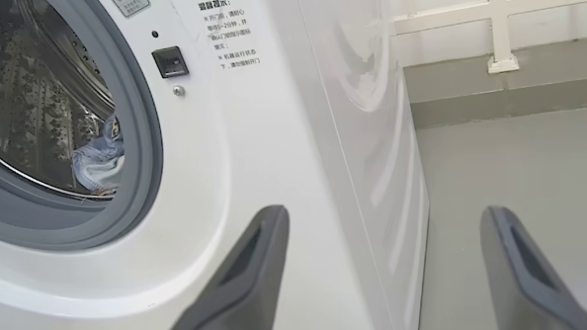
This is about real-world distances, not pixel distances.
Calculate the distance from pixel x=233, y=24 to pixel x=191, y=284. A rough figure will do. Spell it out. twenty-six centimetres
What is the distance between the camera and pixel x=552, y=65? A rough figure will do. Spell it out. one hundred five centimetres
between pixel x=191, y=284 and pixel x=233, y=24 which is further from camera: pixel x=191, y=284
